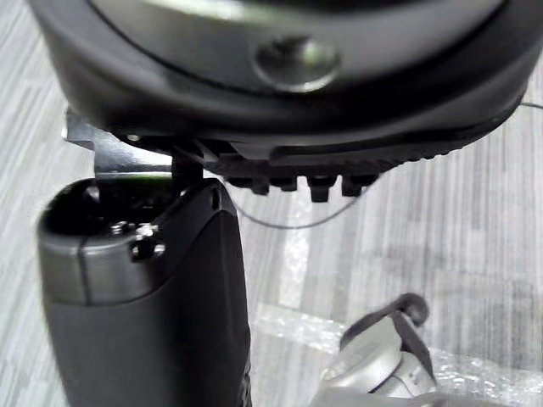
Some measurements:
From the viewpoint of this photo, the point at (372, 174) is 83 millimeters away.
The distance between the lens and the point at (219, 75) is 48 millimeters.
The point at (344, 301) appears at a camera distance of 580 millimeters.
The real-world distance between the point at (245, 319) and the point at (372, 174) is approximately 66 millimeters.
